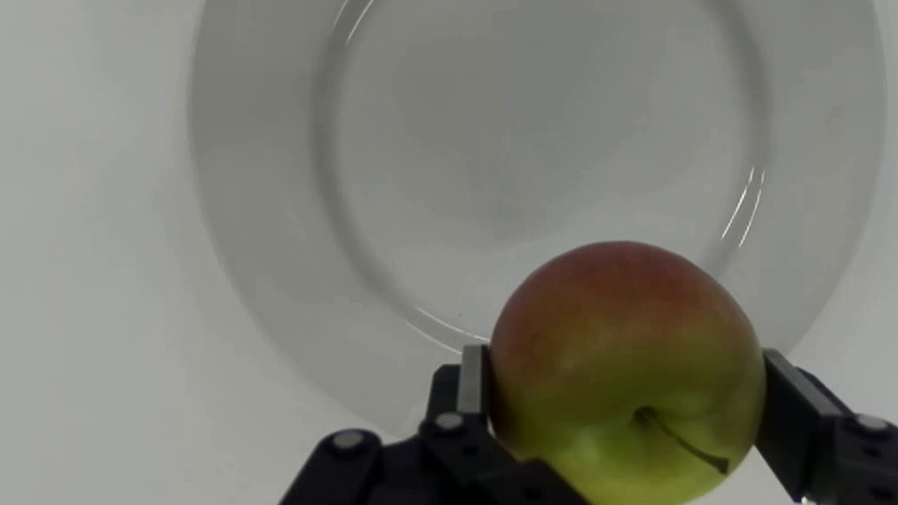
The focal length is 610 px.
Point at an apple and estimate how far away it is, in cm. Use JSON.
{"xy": [620, 339], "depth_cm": 13.5}
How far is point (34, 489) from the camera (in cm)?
24.8
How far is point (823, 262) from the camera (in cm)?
23.6
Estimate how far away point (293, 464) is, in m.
0.255
